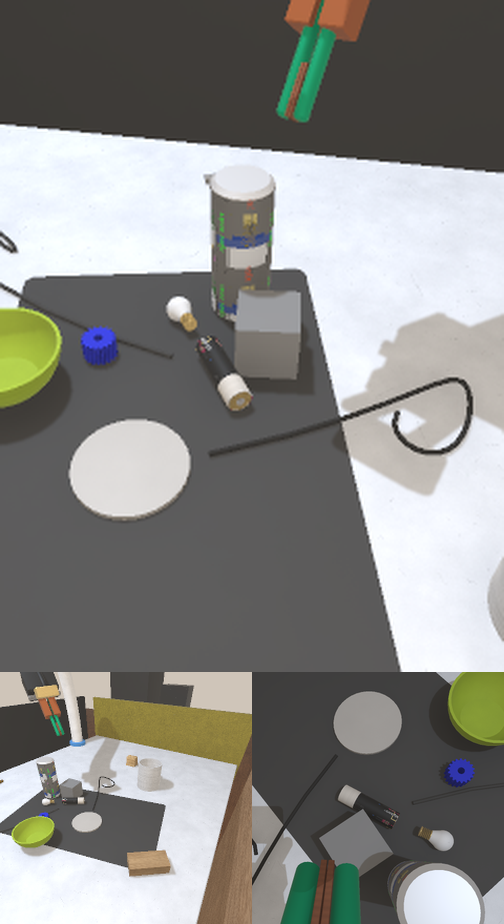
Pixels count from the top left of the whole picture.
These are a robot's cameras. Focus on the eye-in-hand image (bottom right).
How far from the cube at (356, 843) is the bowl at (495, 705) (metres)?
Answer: 0.241
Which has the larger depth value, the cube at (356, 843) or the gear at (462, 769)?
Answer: gear
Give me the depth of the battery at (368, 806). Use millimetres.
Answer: 292
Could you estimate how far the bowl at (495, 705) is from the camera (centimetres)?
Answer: 33.8
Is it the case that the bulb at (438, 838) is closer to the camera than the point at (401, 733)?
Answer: Yes
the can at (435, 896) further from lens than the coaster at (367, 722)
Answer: No
